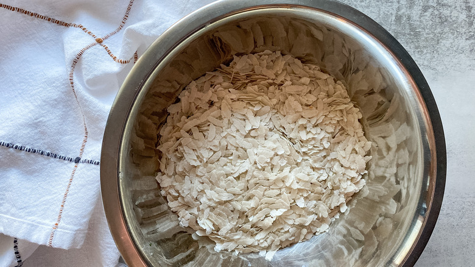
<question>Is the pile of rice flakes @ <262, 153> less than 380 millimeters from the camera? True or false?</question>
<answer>True</answer>
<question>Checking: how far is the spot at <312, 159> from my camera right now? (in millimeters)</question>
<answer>306 millimeters</answer>
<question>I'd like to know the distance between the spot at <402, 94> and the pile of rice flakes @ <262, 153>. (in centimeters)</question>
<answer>8.8 centimeters</answer>
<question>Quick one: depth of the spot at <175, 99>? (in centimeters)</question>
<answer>30.9 centimeters</answer>
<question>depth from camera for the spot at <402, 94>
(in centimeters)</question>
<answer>27.3 centimeters</answer>
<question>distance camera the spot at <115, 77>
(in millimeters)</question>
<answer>304 millimeters</answer>
